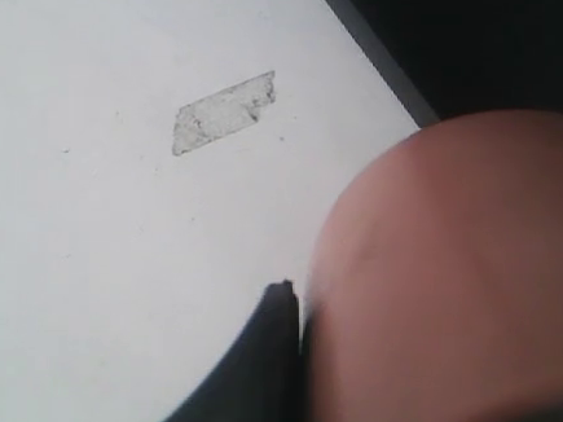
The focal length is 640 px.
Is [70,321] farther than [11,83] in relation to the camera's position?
No

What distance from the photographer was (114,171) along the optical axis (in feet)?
0.856

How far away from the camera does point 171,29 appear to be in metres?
0.280

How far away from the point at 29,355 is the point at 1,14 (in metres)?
0.151

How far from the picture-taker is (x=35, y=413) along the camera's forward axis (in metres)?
0.235

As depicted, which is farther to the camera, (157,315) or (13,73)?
(13,73)

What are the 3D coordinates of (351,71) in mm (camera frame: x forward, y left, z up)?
(266, -30, 59)

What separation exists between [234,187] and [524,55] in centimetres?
12.9

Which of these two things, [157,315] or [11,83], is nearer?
[157,315]

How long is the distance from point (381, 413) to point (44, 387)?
19.1 centimetres

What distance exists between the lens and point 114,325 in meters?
0.242

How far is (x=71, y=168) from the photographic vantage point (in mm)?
263

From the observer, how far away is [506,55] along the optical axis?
25.3 centimetres

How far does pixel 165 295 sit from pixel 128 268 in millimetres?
18

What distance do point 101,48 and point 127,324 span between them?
120 mm

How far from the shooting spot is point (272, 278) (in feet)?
0.793

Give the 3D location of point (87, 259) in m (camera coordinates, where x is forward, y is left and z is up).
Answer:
(0.250, 0.074, -0.018)

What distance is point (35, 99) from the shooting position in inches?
10.79

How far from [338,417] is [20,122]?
233 millimetres

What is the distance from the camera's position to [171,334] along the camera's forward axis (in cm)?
23.9

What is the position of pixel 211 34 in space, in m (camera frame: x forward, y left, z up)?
(0.277, 0.031, 0.078)
